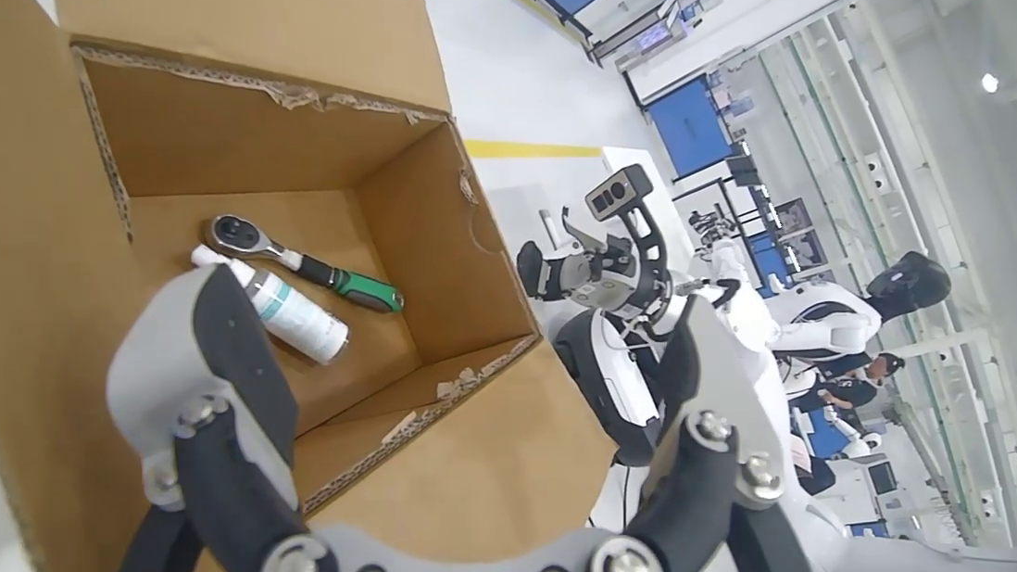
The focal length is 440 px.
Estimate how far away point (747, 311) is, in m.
0.44
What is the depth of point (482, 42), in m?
2.85
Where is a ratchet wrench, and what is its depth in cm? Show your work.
Position in the image: (303, 262)
Endpoints: (204, 226), (403, 300)
Apparent size = √((403 - 204)² + (300 - 226)²) = 212 px
True size ≈ 20.4 cm
Depth = focal length × true size / apparent size = 440 × 20.4 / 212 = 42.3 cm
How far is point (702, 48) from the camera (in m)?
5.35
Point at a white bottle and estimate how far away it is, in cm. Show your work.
Position in the image: (294, 316)
Endpoints: (194, 249), (340, 352)
Apparent size = √((340 - 194)² + (352 - 249)²) = 179 px
True size ≈ 14.0 cm
Depth = focal length × true size / apparent size = 440 × 14.0 / 179 = 34.4 cm
